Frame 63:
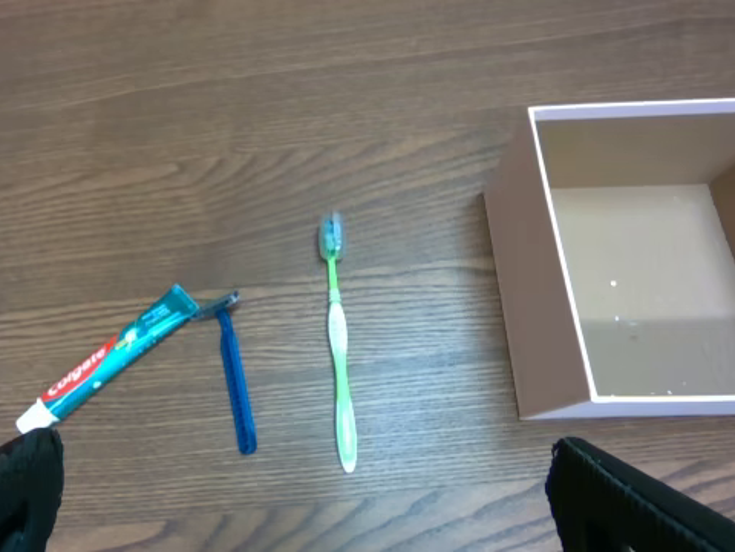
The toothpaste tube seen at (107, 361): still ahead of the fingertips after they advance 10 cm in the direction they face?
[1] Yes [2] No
[1] Yes

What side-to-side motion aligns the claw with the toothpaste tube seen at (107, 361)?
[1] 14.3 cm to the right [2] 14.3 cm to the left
[2] 14.3 cm to the left

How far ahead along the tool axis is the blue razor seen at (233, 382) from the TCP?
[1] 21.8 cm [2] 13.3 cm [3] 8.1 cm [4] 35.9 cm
[1] 21.8 cm

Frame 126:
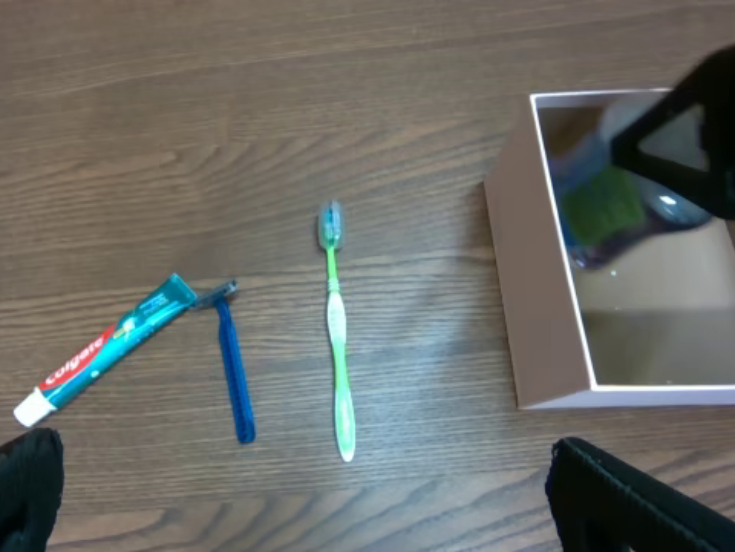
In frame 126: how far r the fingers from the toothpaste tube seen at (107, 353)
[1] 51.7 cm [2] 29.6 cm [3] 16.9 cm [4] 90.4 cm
[2] 29.6 cm

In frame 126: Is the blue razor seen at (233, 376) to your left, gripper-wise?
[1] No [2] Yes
[2] Yes

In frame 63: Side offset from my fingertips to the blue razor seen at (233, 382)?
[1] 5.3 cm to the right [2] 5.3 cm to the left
[2] 5.3 cm to the left

